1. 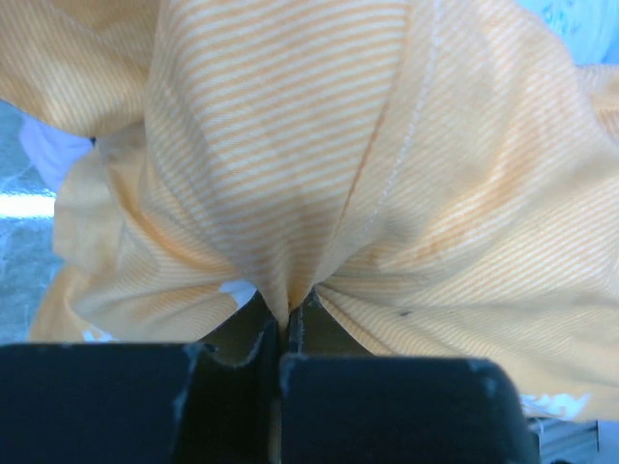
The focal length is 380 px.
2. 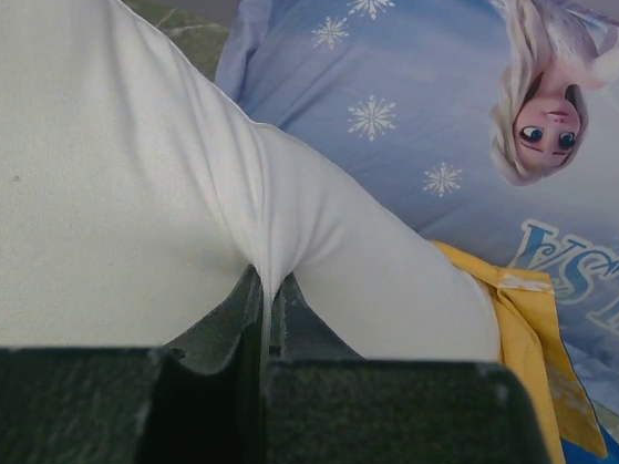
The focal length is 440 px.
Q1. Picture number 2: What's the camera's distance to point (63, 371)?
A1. around 3.3 cm

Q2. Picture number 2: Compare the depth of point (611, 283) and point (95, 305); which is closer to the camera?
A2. point (95, 305)

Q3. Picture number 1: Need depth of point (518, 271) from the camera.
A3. around 13.3 cm

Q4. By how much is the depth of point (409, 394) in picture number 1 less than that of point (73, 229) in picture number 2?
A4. 11.8 cm

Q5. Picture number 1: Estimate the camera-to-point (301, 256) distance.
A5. around 10.8 cm

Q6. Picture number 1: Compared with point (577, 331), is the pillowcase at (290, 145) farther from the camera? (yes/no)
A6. no

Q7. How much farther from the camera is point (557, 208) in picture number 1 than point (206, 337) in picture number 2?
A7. 4.7 cm

